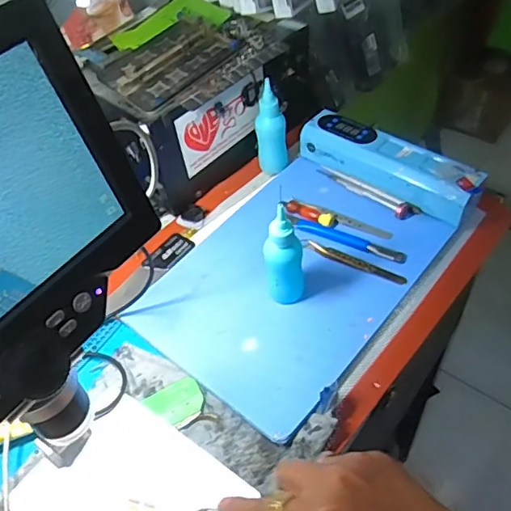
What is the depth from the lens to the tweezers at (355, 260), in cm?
54.1
